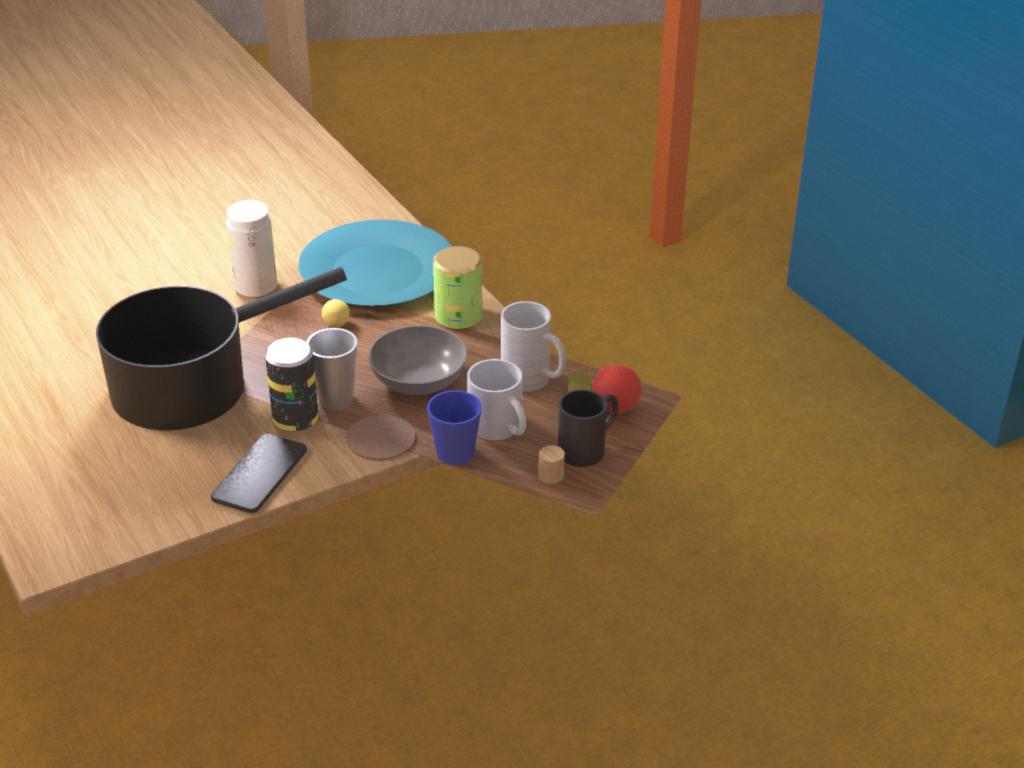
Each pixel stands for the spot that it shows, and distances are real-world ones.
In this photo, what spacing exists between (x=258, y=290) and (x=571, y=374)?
1.759 ft

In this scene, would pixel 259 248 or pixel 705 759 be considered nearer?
pixel 259 248

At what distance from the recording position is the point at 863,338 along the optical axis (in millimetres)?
3628

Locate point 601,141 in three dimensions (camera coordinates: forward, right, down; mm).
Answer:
(4410, 251, -681)

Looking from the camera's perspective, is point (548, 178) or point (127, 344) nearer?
point (127, 344)

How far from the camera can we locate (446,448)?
215.0cm

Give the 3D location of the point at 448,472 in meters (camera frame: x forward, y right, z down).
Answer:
(3.279, -0.133, 0.185)

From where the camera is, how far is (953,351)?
11.041ft

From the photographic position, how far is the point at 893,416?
3435mm

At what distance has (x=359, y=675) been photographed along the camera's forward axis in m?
2.834

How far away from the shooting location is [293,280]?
2.533 m

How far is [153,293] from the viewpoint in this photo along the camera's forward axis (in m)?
2.310

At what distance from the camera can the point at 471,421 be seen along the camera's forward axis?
212.1cm

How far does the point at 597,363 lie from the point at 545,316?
130.8 cm

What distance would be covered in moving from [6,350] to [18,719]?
0.744 metres

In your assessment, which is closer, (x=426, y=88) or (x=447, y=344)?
(x=447, y=344)

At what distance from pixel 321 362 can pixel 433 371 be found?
0.655 ft
